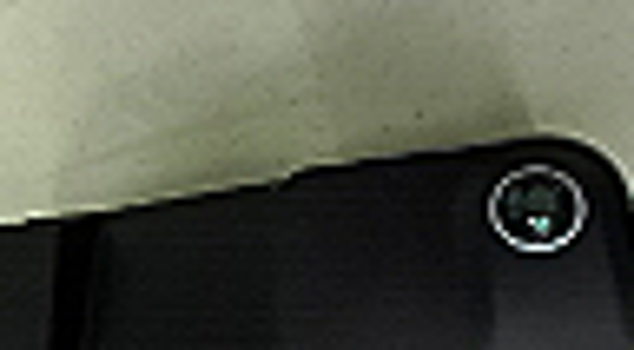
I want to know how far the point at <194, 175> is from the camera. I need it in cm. Approximately 77.6 centimetres.
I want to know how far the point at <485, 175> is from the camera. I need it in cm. Approximately 38.6 centimetres.
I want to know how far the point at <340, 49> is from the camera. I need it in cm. Approximately 76.2 centimetres.
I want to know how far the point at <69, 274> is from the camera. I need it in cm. Approximately 48.0 centimetres.
